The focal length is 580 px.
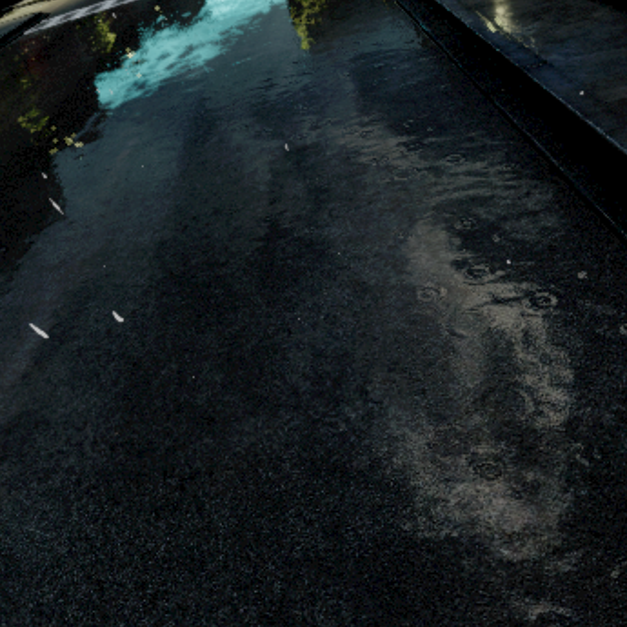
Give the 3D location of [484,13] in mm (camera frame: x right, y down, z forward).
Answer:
(2716, -4890, 9576)

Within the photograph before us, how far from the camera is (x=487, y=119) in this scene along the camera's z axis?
7.19 metres

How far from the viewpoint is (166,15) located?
1855 centimetres

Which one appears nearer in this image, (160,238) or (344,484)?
(344,484)

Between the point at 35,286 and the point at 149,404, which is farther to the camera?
the point at 35,286

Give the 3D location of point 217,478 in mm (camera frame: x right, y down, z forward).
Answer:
(-658, 1084, 3899)

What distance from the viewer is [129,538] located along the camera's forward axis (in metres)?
3.66

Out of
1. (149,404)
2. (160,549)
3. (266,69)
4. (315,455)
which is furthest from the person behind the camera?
(266,69)

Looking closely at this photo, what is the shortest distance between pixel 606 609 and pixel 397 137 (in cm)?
561

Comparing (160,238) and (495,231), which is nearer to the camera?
(495,231)

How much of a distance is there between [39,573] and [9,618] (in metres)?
0.28

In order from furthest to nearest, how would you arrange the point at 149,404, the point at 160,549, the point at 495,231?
1. the point at 495,231
2. the point at 149,404
3. the point at 160,549

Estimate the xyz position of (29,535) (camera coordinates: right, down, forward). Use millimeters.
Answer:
(-1913, 1484, 3795)

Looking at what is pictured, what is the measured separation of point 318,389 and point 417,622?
1653 millimetres

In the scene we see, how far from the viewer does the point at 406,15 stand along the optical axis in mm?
11555

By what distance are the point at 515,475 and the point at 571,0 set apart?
327 inches

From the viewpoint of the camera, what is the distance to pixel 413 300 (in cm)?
491

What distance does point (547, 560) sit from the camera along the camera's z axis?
321 centimetres

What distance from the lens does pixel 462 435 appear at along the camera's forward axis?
385cm

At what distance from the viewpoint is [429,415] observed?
401 centimetres

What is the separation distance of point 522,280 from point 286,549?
2781 millimetres

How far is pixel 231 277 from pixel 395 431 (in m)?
2.45

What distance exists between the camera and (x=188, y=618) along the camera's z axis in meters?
3.24
